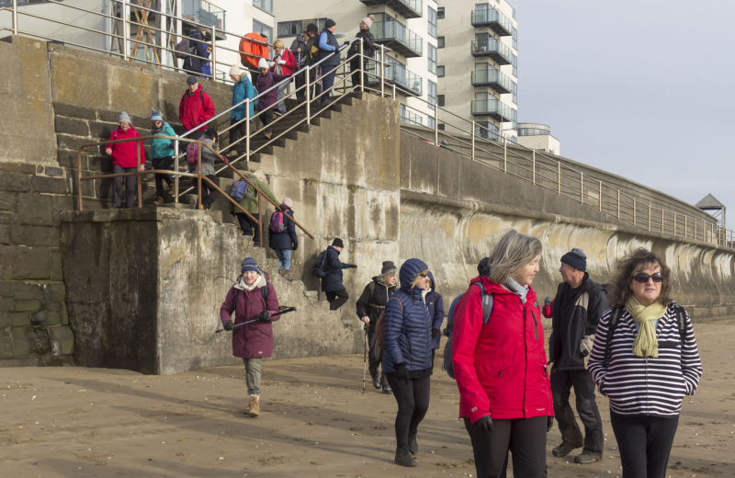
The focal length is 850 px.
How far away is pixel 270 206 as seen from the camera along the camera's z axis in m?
13.3

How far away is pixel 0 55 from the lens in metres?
11.2

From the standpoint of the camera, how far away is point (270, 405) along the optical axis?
28.7ft

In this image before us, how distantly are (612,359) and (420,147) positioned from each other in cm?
1274

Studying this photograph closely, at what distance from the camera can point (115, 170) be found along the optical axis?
12.0m

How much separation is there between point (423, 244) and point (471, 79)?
5353cm

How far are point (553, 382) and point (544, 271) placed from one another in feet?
51.1

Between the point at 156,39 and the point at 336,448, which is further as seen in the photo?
the point at 156,39

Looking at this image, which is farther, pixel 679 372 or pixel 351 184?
pixel 351 184

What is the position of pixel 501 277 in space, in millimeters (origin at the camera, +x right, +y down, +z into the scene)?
(649, 185, 4121)

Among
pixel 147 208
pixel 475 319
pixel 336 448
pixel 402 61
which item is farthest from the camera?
pixel 402 61

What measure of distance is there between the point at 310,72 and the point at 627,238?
1417 centimetres

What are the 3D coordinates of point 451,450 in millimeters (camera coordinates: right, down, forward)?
(678, 1709, 6852)

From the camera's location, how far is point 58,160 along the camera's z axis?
11906 mm

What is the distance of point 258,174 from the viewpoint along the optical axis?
1257cm

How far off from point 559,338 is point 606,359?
216 centimetres

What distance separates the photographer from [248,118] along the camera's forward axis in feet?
43.2

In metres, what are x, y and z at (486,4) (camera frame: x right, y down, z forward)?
(9.58, -18.90, 68.38)

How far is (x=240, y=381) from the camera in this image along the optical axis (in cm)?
1009

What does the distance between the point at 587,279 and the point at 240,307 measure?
3.36 m

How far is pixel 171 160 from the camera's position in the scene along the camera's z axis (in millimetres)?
12344

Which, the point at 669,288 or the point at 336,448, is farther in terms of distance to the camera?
the point at 336,448

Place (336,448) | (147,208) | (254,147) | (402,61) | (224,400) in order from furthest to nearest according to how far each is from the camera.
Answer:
(402,61)
(254,147)
(147,208)
(224,400)
(336,448)
